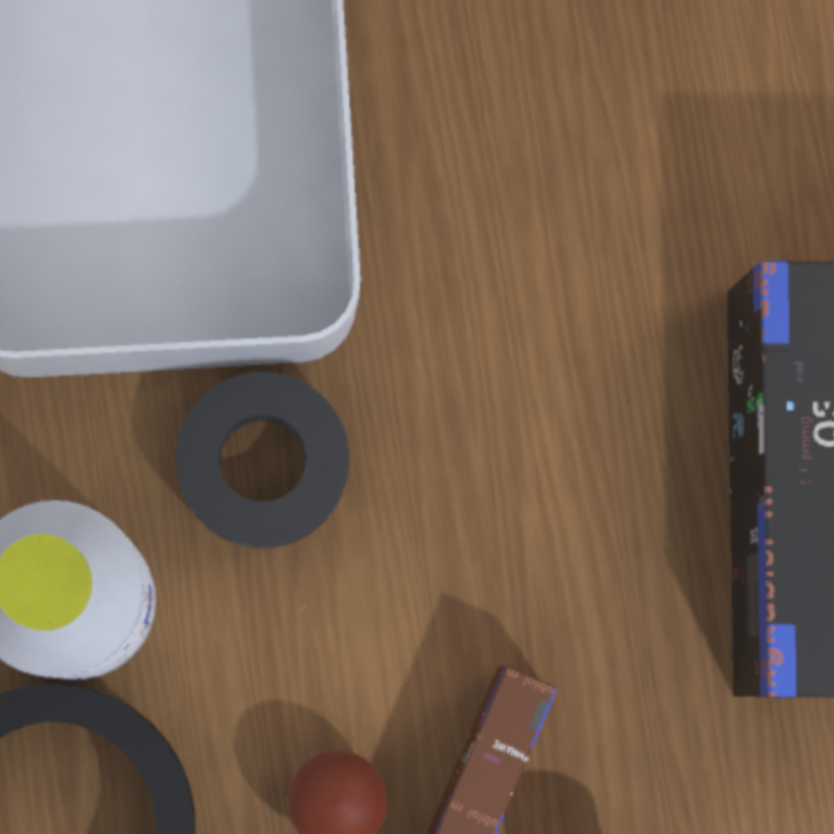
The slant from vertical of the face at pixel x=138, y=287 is 90°.
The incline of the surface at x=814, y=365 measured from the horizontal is 0°.
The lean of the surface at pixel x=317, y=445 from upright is 90°.
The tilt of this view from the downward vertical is 8°.
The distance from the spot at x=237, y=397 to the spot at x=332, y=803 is 151mm.
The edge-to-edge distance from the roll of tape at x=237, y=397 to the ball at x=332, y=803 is 76mm.
